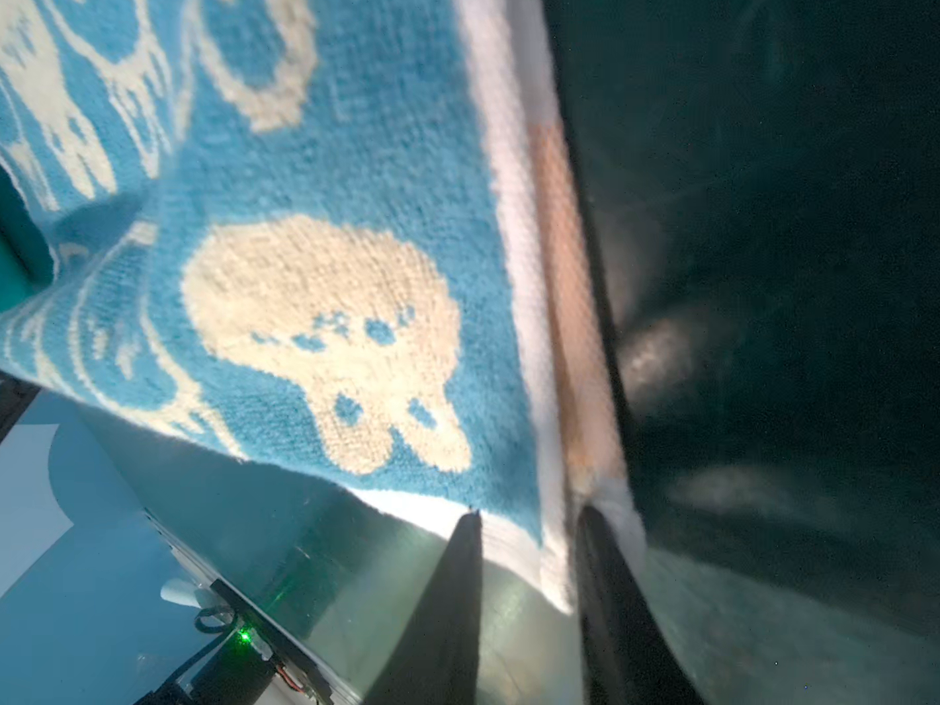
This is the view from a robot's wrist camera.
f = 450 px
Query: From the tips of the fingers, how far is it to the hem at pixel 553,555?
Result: Around 0.9cm to the hem at pixel 553,555.
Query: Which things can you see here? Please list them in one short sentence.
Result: I can see a blue and white towel with cream animal designs, dark gripper fingers, a dark green surface, and a black device with a green light and wires.
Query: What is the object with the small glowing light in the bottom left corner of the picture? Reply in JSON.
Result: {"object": "black device with a green light and wires"}
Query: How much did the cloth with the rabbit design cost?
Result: Can't tell from the photo.
